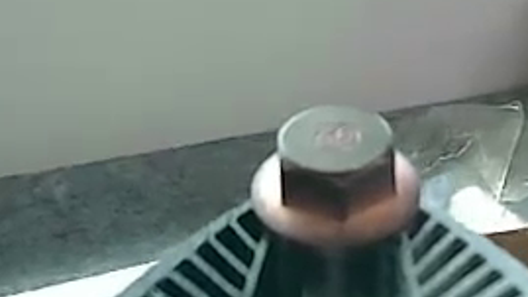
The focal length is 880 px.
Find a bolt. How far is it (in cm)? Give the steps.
Location: (336, 154)
Endpoints: (280, 166), (394, 160)
Span in pixels = √((394 − 280)² + (166 − 160)²) = 114 px
Real span ≈ 1.6 cm
Depth = focal length × real span / span in pixels = 880 × 1.6 / 114 = 12.4 cm
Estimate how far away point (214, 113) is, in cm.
58.0
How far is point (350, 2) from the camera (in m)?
0.600
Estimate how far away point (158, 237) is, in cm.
48.0
